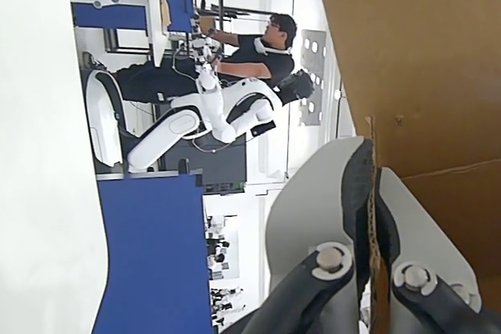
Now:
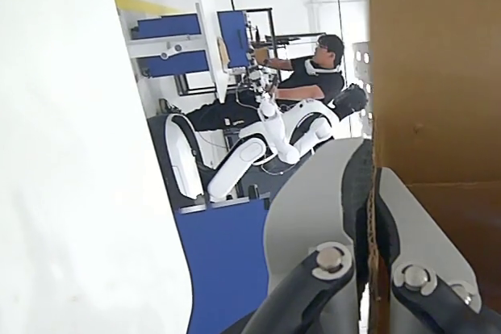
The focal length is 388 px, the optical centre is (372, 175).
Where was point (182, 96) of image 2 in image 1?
[110, 53]
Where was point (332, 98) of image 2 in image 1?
[279, 80]
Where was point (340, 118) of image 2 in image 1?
[283, 102]
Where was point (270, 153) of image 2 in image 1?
[203, 128]
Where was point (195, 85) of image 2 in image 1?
[127, 43]
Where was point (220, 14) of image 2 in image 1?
out of view
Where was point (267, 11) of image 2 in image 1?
out of view
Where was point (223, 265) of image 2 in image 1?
[141, 242]
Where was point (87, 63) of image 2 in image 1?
out of view
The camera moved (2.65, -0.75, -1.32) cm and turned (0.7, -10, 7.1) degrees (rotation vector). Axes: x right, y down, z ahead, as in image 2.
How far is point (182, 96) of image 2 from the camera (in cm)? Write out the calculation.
In image 1: (110, 53)
Lens distortion: too large to triangulate
Depth ≈ 359.6 cm
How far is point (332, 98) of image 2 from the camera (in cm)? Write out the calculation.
In image 1: (279, 80)
Lens distortion: small
With the camera's turn undone = (279, 80) rotated by (-0.7, 10, -7.1) degrees = (338, 95)
Shift in x = 338 − 332 = 6 px, too small to triangulate
Depth ≈ 264.6 cm
